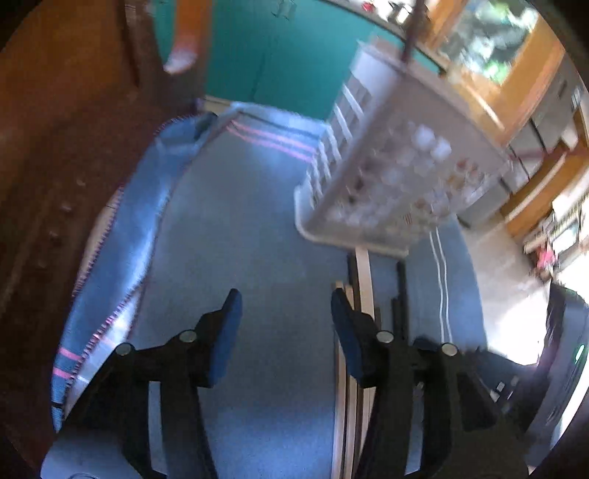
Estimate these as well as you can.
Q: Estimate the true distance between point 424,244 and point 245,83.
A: 1194 millimeters.
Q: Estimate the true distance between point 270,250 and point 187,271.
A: 67 millimeters.
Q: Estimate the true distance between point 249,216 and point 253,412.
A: 147 millimeters.
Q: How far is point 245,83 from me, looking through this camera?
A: 999 millimeters.
